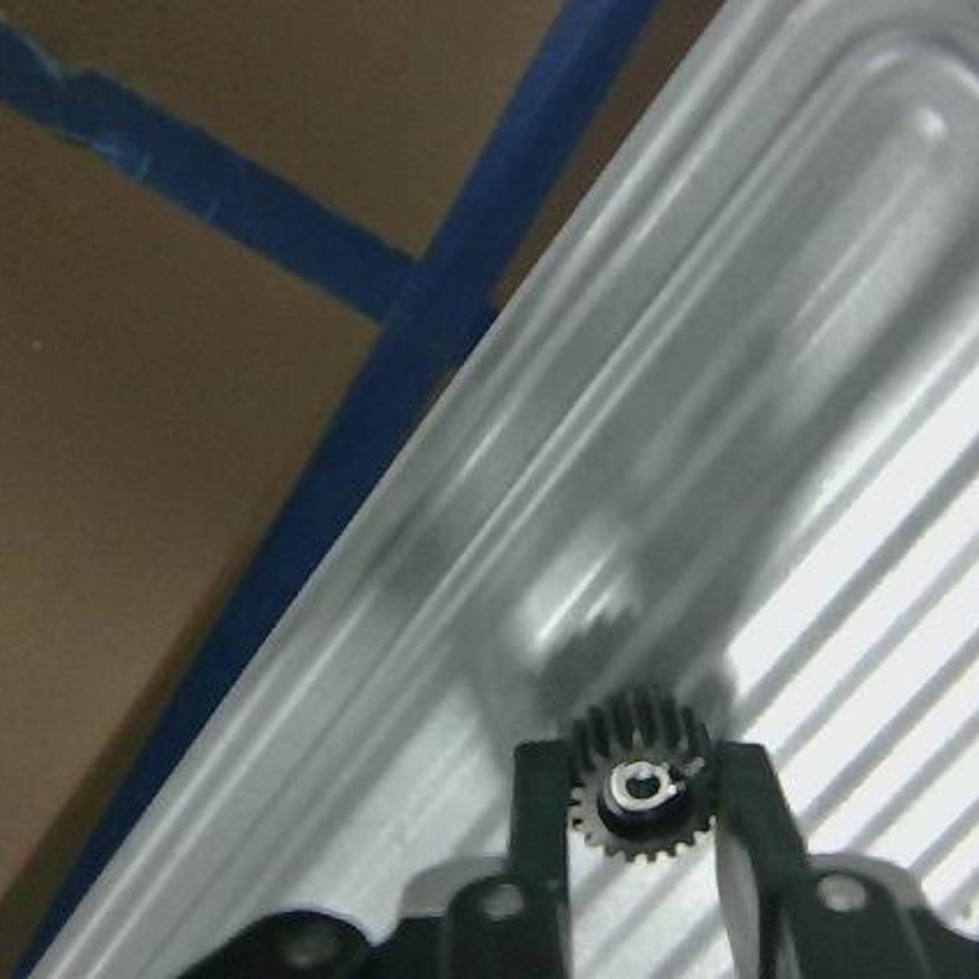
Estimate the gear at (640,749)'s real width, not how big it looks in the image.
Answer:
0.8 inches
